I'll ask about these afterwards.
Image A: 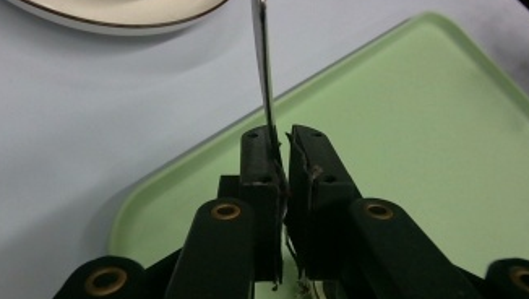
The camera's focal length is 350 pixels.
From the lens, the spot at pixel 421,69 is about 320 mm away.
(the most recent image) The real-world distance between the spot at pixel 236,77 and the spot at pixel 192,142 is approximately 59 mm.
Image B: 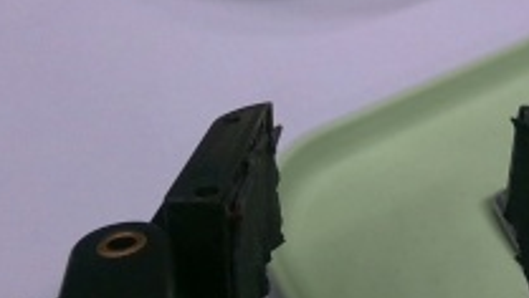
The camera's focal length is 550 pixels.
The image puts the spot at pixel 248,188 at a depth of 84 mm.
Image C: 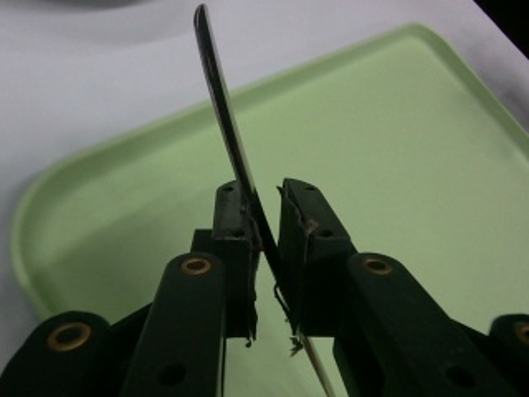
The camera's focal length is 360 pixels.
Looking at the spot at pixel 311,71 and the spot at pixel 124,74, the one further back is the spot at pixel 311,71.
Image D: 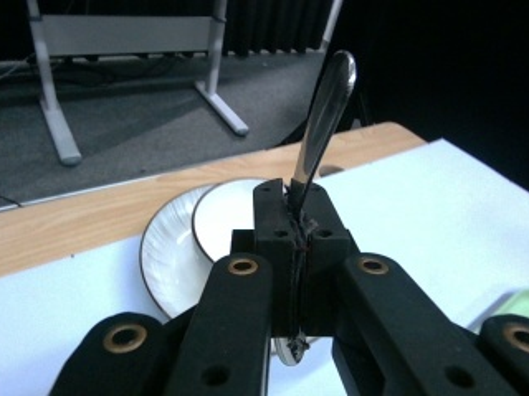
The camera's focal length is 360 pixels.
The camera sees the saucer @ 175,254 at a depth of 312 mm.
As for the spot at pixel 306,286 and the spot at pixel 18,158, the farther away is the spot at pixel 18,158.
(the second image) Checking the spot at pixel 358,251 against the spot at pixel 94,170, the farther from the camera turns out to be the spot at pixel 94,170.
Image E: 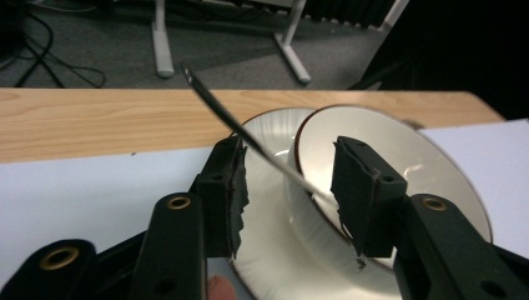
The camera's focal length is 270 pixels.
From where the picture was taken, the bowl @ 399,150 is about 184 mm away.
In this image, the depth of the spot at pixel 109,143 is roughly 218 mm.
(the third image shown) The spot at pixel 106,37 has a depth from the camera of 170 mm.
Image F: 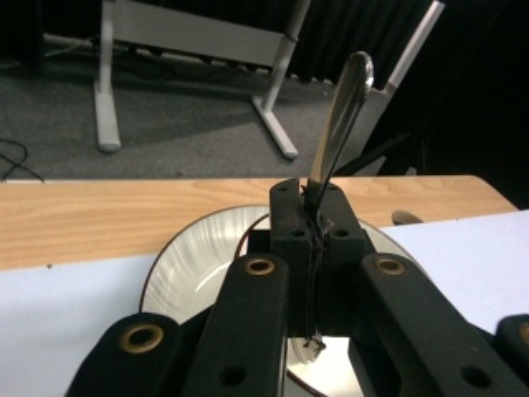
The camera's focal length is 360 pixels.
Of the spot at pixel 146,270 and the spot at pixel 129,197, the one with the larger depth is the spot at pixel 129,197.
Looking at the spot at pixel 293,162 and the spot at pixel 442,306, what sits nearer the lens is the spot at pixel 442,306.
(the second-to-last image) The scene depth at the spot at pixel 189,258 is 53 mm.
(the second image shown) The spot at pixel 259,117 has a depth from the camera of 100 mm.
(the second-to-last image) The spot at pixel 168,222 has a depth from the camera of 63 mm.
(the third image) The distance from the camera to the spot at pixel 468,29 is 433 mm.
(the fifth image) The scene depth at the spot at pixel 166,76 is 1232 mm.
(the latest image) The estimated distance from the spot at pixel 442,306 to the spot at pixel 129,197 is 278 mm.
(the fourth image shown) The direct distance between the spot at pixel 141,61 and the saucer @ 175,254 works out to 2024 mm.
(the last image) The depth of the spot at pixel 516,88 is 1069 mm.
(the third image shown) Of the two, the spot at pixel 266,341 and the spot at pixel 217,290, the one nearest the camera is the spot at pixel 217,290.
